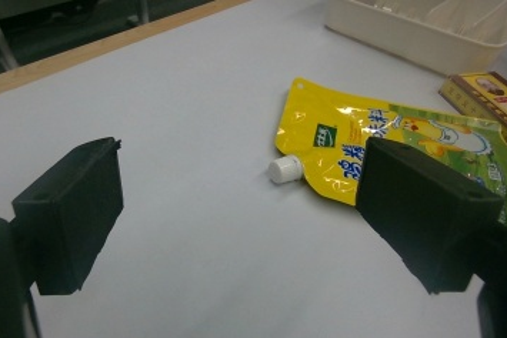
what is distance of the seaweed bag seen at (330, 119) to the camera about 305 millimetres
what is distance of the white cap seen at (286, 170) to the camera about 246 millimetres
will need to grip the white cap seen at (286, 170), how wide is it about 28 millimetres
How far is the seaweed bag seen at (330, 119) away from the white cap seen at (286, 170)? about 96 millimetres
